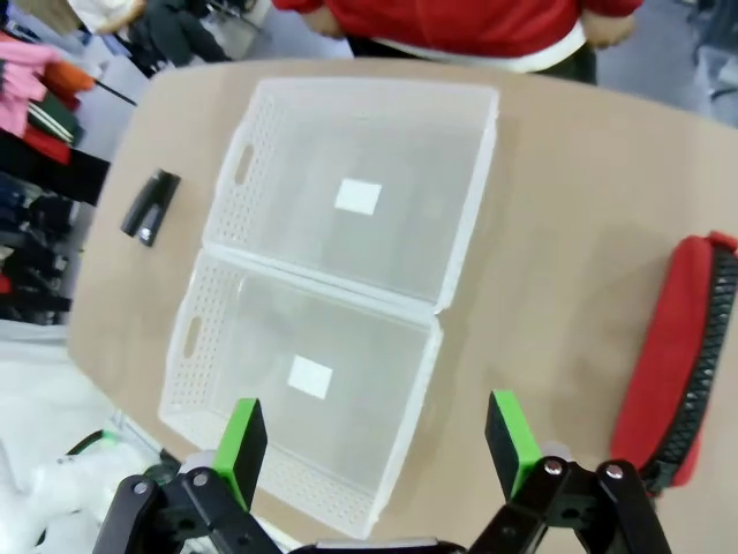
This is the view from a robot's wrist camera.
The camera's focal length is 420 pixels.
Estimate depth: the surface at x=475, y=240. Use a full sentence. The distance from the camera to the surface at x=475, y=240 comes out to 0.406 m.
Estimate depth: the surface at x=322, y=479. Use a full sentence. The distance from the camera to the surface at x=322, y=479 comes out to 0.414 m.
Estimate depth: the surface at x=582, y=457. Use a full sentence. The distance from the camera to the surface at x=582, y=457 comes out to 0.333 m.
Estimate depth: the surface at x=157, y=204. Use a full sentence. The distance from the camera to the surface at x=157, y=204 comes out to 0.585 m.
